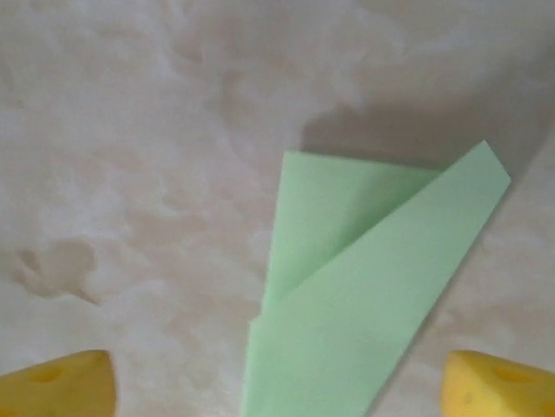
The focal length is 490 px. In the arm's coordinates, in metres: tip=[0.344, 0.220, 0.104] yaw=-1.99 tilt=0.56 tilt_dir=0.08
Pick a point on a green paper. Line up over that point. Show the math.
Green paper: pixel (371, 235)
Spot straight below the gripper: (346, 294)
Error right in the picture ≈ 0.010 m
Error up in the picture ≈ 0.022 m
Picture right, in the arm's axes = (cos(yaw), sin(yaw)) = (cos(-1.99), sin(-1.99)) = (-0.407, -0.913)
Picture up, in the arm's axes = (-sin(yaw), cos(yaw)) = (0.913, -0.407)
Move = error right × picture right + error up × picture up = 0.010 × (-0.407, -0.913) + 0.022 × (0.913, -0.407) = (0.016, -0.018) m
Target = tip + move = (0.344, 0.220) + (0.016, -0.018) = (0.360, 0.202) m
Length of the move = √(0.016² + (-0.018)²) = 0.024 m
Lined up before moving (within 0.02 m)? 0.024 ≥ 0.02, so no
